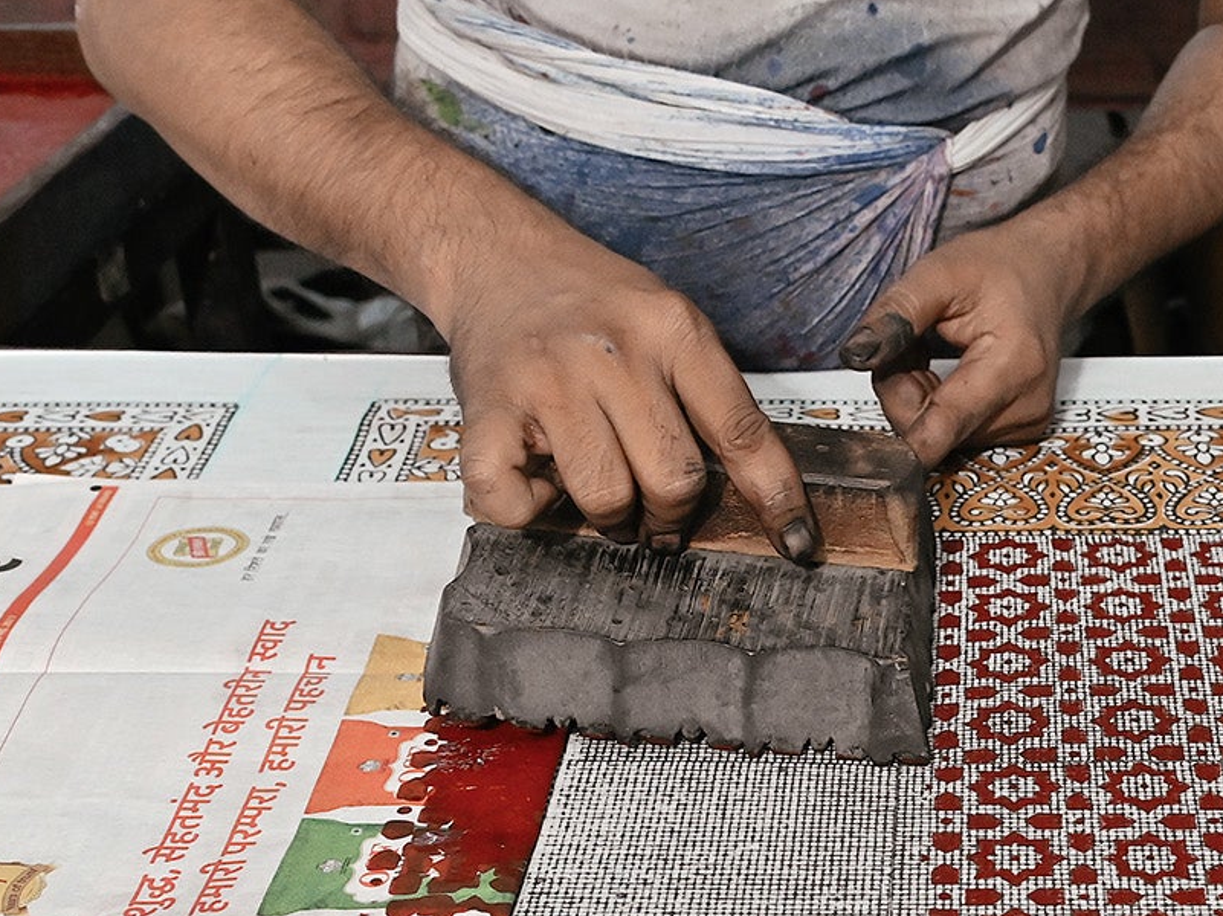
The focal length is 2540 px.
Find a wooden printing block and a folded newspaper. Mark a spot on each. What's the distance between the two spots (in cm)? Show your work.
Wooden printing block: pixel (709, 620), depth ≈ 73.5 cm
Folded newspaper: pixel (122, 764), depth ≈ 73.4 cm
Offset in the image plane ≈ 17.4 cm
Depth offset = 73.5 - 73.4 = 0.1 cm
Straight-line distance = sqrt(offset in the image plane^2 + depth offset^2) = sqrt(17.4^2 + 0.1^2) = 17.4 cm
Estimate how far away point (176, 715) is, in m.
0.754
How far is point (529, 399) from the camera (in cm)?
75.9
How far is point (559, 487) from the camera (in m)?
0.770
